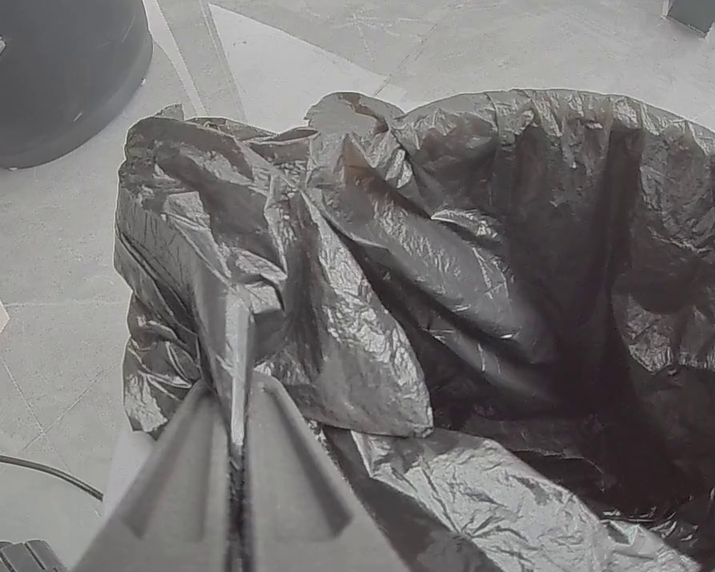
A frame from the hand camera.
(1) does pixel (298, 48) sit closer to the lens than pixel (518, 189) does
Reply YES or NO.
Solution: NO.
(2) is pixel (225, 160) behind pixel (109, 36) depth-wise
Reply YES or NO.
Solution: NO.
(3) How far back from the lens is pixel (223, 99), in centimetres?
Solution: It's about 40.7 cm away.
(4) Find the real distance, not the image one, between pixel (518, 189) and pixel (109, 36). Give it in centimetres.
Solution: roughly 41.9 cm
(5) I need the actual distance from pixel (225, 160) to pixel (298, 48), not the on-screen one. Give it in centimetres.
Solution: approx 42.8 cm
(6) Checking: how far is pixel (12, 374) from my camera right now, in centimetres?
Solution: Roughly 30.5 cm.
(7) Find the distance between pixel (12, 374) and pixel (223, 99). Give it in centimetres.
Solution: About 36.3 cm apart.
